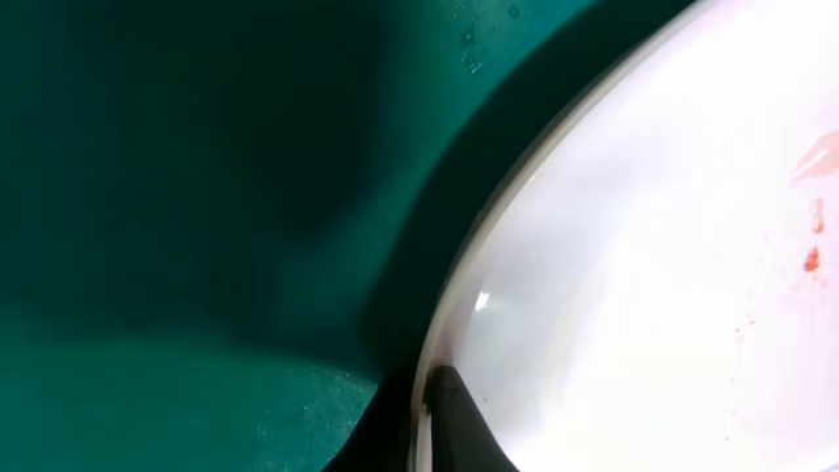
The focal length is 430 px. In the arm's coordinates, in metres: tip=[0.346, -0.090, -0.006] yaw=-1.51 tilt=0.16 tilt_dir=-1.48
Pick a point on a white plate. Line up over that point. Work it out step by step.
White plate: pixel (633, 329)
Going straight down, the gripper lands at: (416, 381)
Error right in the picture ≈ 0.052 m
Error up in the picture ≈ 0.008 m
Picture right, in the arm's axes = (cos(yaw), sin(yaw)) = (cos(-1.51), sin(-1.51)) = (0.061, -0.998)
Picture up, in the arm's axes = (-sin(yaw), cos(yaw)) = (0.998, 0.061)
Move = error right × picture right + error up × picture up = 0.052 × (0.061, -0.998) + 0.008 × (0.998, 0.061) = (0.011, -0.051) m
New position = tip + move = (0.346, -0.090) + (0.011, -0.051) = (0.357, -0.141) m
Distance to move = √(0.011² + (-0.051)²) = 0.052 m
Lined up before moving (within 0.02 m)? 0.052 ≥ 0.02, so no
